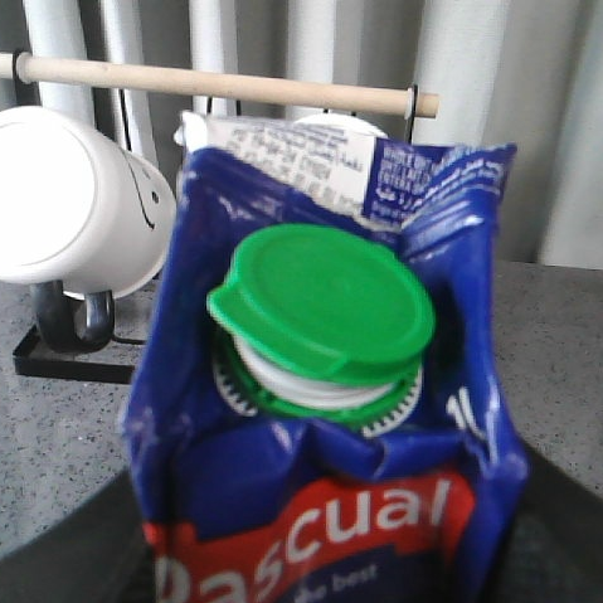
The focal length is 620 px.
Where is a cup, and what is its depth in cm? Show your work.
Pixel: (50, 208)
Edge pixels: (4, 281), (107, 138)
Apparent span = √((107 − 4)² + (281 − 138)²) = 176 px
True span ≈ 8.1 cm
Distance from the camera = focal length × true span ÷ apparent span = 620 × 8.1 ÷ 176 = 28.5 cm
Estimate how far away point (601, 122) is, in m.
0.495
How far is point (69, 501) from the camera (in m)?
0.303
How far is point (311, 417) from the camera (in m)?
0.075
